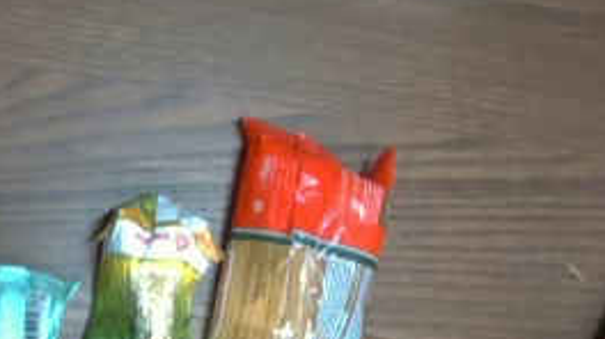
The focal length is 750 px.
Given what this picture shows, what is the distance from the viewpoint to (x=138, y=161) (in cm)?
40.6

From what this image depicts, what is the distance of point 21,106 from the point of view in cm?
38.7

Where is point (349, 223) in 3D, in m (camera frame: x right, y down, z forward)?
(0.022, 0.028, 0.395)

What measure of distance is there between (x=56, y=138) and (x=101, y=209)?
0.047 m

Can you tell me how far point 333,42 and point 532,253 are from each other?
0.574 ft

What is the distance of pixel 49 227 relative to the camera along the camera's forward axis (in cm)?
38.0

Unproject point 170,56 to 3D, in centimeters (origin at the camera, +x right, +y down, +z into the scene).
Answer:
(-7.6, -6.5, 42.5)

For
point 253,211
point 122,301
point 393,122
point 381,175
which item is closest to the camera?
point 122,301

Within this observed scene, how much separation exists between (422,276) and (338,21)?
0.525 ft

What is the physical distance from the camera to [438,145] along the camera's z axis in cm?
47.7

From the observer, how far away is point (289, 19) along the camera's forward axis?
18.04 inches

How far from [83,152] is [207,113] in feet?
0.246

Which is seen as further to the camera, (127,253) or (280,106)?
(280,106)

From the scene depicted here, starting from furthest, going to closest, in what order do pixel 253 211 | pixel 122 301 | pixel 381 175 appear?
pixel 381 175
pixel 253 211
pixel 122 301

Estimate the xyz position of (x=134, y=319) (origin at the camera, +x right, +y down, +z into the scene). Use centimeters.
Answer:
(-7.9, 7.0, 33.9)

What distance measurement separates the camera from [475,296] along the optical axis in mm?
465

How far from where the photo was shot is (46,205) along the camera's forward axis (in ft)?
1.253

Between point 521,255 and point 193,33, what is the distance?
9.34 inches

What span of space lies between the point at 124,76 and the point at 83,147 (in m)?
0.048

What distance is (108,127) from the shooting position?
1.324ft

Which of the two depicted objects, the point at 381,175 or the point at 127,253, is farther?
the point at 381,175

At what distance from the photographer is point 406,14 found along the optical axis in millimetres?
488

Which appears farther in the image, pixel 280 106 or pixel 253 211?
pixel 280 106
